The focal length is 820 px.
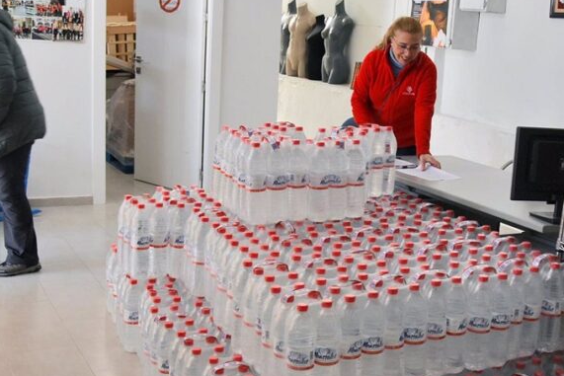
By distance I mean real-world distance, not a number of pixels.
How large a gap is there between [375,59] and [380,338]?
8.15 feet

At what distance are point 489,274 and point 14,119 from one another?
296cm

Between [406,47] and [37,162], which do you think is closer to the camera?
[406,47]

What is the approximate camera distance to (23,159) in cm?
488

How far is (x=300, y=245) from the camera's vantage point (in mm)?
3221

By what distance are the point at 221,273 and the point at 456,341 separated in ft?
3.05

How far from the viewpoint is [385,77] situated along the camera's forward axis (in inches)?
189

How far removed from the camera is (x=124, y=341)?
4.02m

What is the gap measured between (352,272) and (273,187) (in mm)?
567

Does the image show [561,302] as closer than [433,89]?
Yes

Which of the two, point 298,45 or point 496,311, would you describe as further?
point 298,45

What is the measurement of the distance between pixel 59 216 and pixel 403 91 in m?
2.97

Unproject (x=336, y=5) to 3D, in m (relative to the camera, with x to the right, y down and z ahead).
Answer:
(0.60, -2.00, 9.02)

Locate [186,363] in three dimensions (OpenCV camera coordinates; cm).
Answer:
(-36, 67, 313)

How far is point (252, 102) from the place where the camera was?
7.18 metres

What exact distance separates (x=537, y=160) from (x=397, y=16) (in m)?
4.92

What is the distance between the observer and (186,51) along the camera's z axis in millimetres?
7058

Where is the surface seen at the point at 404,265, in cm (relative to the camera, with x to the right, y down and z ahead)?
(45, 29, 300)

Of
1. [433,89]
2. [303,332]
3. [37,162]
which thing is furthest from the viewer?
[37,162]

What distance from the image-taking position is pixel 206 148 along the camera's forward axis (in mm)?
7102

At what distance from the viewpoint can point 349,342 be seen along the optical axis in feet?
8.72

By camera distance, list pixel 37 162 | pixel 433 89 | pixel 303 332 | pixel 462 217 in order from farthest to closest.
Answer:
pixel 37 162, pixel 433 89, pixel 462 217, pixel 303 332

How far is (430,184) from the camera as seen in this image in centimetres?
408
